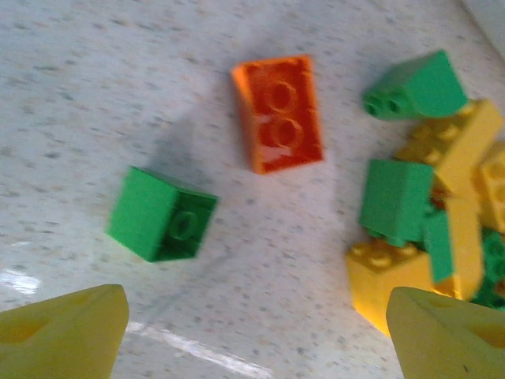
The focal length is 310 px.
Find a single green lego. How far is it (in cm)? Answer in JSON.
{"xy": [162, 215], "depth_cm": 11.7}
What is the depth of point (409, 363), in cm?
8.1
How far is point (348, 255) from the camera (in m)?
0.176
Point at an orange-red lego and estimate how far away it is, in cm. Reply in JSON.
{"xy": [278, 112], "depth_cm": 13.5}
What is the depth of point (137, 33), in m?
0.133
